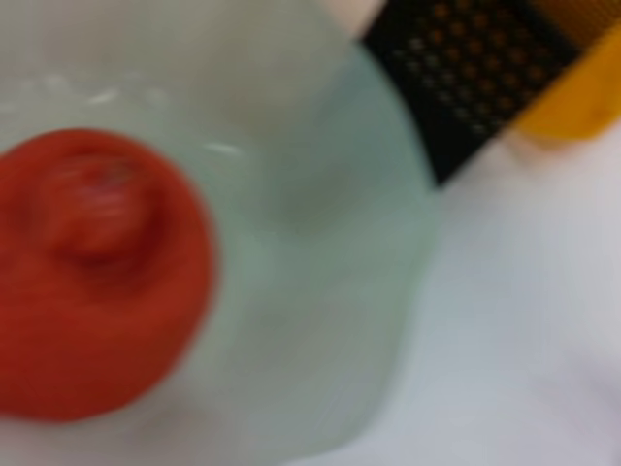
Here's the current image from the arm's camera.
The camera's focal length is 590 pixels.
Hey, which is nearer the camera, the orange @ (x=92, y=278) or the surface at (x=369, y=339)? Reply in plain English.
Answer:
It looks like the orange @ (x=92, y=278) is nearer.
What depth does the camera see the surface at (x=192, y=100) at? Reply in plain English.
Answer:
26.6 cm from the camera.
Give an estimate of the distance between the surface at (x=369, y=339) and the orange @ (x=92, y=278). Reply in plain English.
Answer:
Best guess: 9.0 cm.
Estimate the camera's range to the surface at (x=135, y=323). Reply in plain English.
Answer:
Depth: 16.6 cm.
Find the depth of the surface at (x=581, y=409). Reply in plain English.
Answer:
It's 27.5 cm away.
